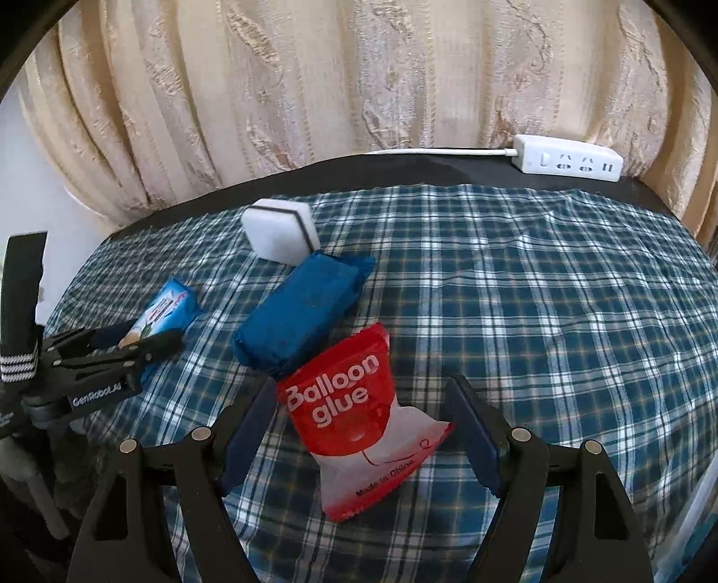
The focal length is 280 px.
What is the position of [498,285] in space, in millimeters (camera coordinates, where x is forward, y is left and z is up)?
(166, -92, 12)

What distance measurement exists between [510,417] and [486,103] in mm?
339

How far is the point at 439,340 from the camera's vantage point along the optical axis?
5.89 inches

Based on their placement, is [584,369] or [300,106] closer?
[584,369]

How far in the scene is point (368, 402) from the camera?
4.38 inches

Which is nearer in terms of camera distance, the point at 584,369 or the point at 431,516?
the point at 431,516

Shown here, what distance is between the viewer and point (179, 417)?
5.58 inches

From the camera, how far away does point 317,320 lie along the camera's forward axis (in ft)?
0.495

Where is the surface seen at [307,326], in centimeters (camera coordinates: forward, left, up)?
(14.8, 2.8, -1.2)

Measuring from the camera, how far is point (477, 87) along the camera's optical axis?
232 mm

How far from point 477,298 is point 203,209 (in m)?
0.398

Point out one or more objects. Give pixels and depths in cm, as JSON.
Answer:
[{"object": "glue pouch", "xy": [359, 413], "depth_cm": 10.9}]

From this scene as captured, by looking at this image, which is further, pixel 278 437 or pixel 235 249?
pixel 235 249

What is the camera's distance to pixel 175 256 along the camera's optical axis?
286 mm

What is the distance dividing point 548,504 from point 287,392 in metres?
0.136

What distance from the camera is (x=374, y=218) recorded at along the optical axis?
242mm

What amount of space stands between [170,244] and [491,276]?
0.388 metres

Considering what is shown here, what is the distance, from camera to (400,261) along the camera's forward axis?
0.649 feet
